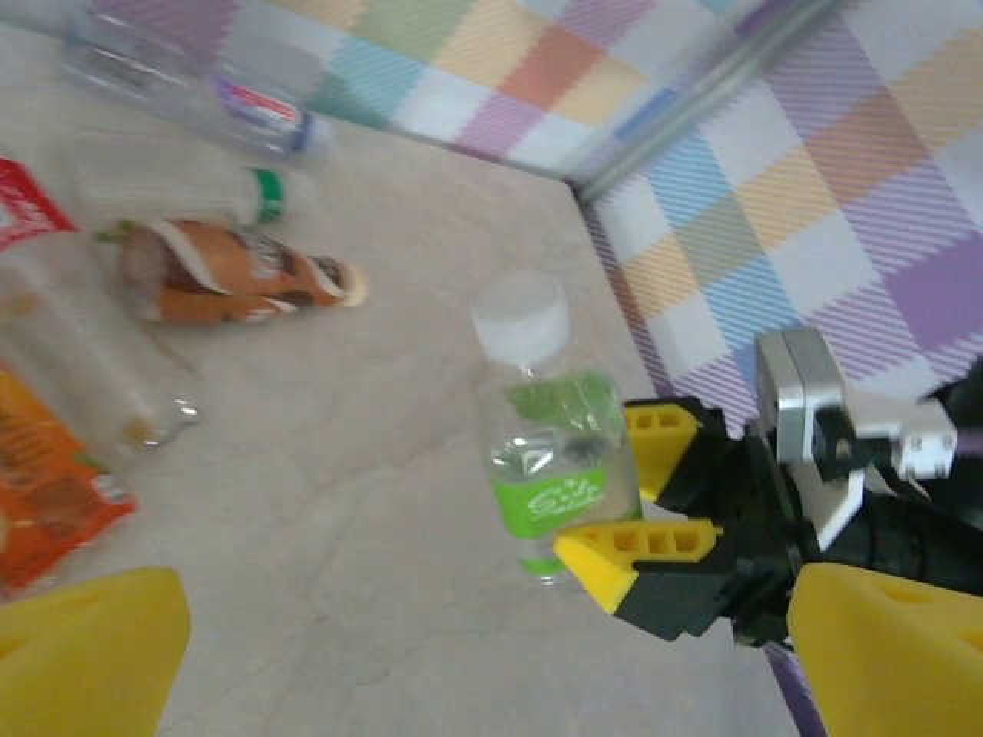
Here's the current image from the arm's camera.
distance from fingertips to the white cap at (519, 315) ... 12 centimetres.
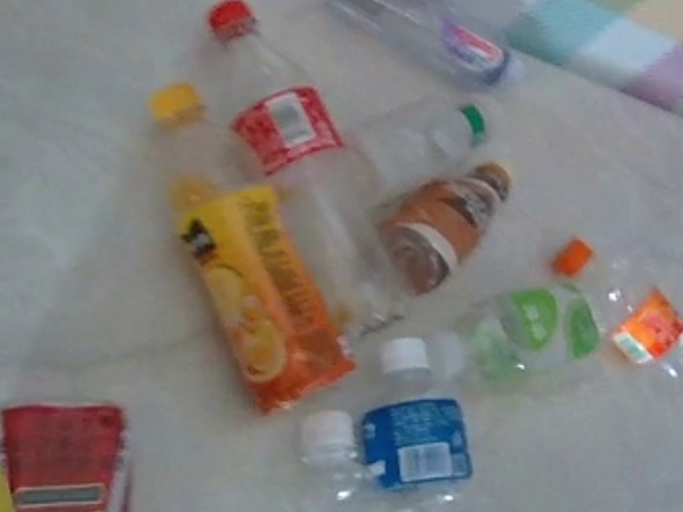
distance from fingertips to the ribbed white cap at (329, 429) ... 39 centimetres.
